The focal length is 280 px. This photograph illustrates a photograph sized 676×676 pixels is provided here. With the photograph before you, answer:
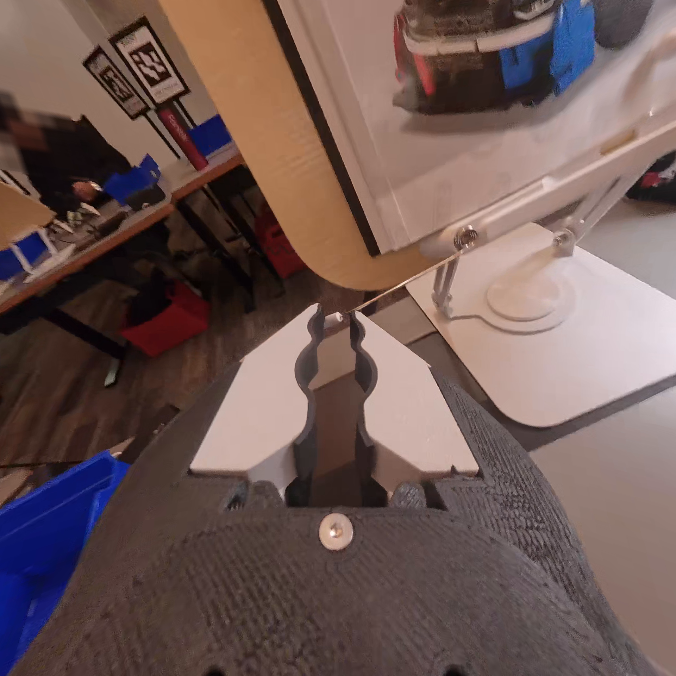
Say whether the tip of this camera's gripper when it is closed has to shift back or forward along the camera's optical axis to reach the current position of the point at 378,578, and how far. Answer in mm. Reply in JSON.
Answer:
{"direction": "back", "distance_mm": 108}

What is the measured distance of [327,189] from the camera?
136mm

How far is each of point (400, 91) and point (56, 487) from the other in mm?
370

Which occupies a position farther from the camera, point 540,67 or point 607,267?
point 607,267

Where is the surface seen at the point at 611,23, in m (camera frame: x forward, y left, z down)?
(0.109, -0.105, -0.121)

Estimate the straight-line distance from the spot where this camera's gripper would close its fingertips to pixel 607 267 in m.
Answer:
0.290

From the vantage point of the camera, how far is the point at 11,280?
1414mm

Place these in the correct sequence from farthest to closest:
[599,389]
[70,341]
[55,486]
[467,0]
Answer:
[70,341]
[55,486]
[599,389]
[467,0]

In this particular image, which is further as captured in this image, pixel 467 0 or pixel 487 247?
pixel 487 247

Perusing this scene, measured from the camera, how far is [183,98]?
4.510 metres

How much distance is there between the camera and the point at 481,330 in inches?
11.10

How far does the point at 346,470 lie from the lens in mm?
255

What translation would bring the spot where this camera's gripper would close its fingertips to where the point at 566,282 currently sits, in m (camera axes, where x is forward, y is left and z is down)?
(0.121, -0.221, -0.039)

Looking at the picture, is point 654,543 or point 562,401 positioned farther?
point 562,401

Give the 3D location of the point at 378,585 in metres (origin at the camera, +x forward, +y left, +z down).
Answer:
(0.044, -0.006, 0.038)

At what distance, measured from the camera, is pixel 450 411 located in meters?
0.079

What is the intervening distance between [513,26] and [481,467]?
157 millimetres

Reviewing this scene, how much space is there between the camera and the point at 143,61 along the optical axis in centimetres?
152.8

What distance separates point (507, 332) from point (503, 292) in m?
0.046

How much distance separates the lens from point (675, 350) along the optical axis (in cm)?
21.3

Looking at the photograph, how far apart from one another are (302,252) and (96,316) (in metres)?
3.215

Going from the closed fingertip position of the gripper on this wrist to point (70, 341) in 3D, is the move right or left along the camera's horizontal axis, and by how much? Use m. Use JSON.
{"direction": "left", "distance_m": 2.363}

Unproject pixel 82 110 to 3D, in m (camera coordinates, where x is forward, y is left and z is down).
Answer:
(2.896, 2.605, -2.328)

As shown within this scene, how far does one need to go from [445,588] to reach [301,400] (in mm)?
51

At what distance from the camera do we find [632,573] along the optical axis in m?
0.162

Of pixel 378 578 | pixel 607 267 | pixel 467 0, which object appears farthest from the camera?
pixel 607 267

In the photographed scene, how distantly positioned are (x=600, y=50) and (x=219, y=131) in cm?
148.7
